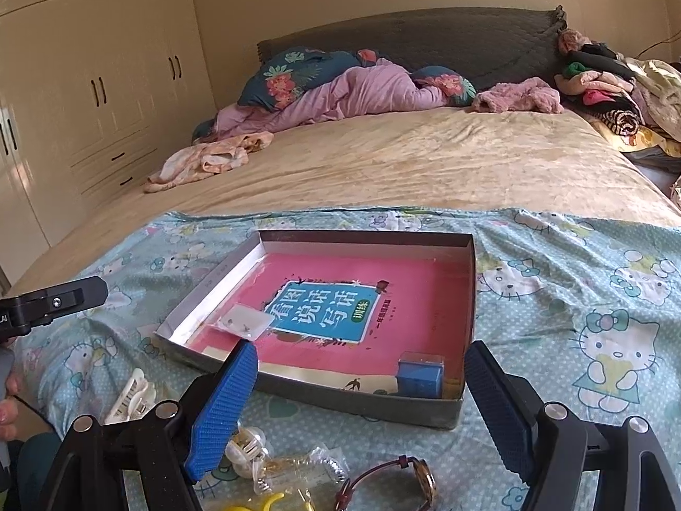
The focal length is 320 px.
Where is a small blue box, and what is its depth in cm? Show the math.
Location: (419, 375)
Opposite edges: (396, 373), (443, 377)
Apparent size = sqrt((443 - 396)**2 + (377 - 373)**2) = 47 px
Physical size ~ 3.2 cm
Distance = focal length * physical size / apparent size = 320 * 3.2 / 47 = 21.8 cm
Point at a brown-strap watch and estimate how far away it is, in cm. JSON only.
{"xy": [390, 494], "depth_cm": 18.1}
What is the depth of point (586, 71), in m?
1.058
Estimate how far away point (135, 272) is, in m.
0.481
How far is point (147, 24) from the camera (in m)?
1.621
